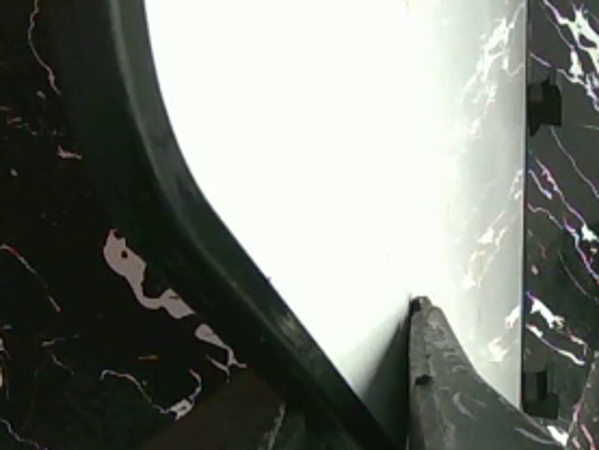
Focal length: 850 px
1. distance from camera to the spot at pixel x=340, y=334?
0.103 m, roughly.
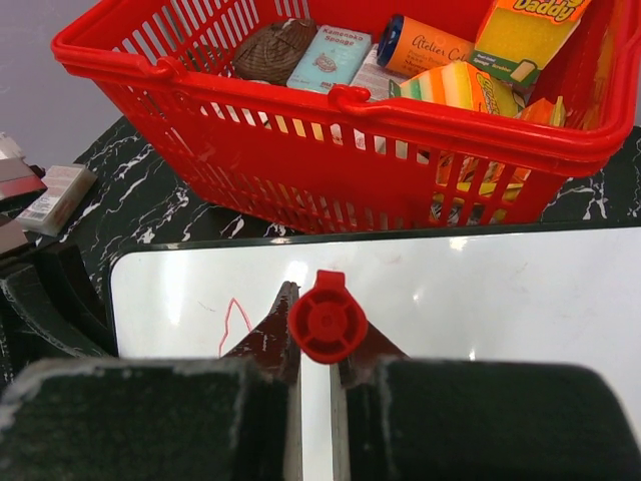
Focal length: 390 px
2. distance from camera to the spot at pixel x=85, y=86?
0.640 m, roughly.
